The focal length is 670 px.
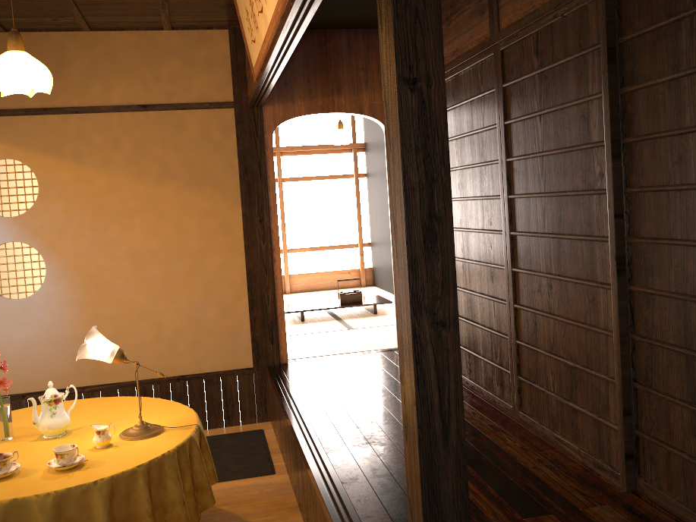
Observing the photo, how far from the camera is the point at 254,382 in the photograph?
5.25m

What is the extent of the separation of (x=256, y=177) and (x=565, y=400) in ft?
9.61

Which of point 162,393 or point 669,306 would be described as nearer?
point 669,306

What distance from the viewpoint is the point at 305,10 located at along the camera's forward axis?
270 centimetres

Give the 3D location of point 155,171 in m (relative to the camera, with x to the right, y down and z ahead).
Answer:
(-1.43, -0.67, 4.99)

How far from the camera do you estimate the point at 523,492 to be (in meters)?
2.79

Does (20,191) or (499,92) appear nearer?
(499,92)

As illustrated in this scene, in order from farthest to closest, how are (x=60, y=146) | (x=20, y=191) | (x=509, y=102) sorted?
(x=20, y=191), (x=60, y=146), (x=509, y=102)

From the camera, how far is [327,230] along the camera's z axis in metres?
13.9

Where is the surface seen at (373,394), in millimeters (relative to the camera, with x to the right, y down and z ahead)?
(159, 847, 4317)

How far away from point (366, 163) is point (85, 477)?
7462 mm

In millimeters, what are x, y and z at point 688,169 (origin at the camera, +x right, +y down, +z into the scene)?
(1161, -313, 2301)

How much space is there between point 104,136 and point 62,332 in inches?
57.8

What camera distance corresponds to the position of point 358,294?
751 cm

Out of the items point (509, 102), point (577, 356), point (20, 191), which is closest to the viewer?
point (577, 356)

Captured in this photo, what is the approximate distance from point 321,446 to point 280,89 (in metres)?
2.86

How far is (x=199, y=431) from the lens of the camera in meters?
3.10

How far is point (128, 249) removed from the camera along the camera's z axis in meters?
4.99

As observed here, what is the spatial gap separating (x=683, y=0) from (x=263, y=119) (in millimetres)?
3396

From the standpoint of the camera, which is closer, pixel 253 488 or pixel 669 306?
pixel 669 306

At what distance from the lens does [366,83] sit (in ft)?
17.3

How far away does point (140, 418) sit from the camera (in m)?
3.03

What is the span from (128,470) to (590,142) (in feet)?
7.42
